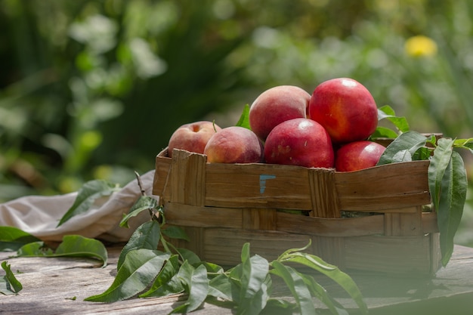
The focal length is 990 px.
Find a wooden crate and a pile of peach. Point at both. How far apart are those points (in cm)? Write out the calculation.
Wooden crate: pixel (311, 194), depth ~ 104.5 cm
Pile of peach: pixel (295, 129), depth ~ 108.3 cm
Offset across the image ~ 7.1 cm
Depth offset = 108.3 - 104.5 = 3.8 cm
Total distance = sqrt(offset across the image**2 + depth offset**2) = sqrt(7.1**2 + 3.8**2) = 8.1 cm
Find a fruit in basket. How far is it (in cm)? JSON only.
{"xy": [299, 144], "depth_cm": 106.5}
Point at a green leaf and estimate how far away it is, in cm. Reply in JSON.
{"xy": [450, 204], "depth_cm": 100.2}
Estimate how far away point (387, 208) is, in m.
1.030
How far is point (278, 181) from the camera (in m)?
1.052
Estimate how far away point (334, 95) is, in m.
1.123
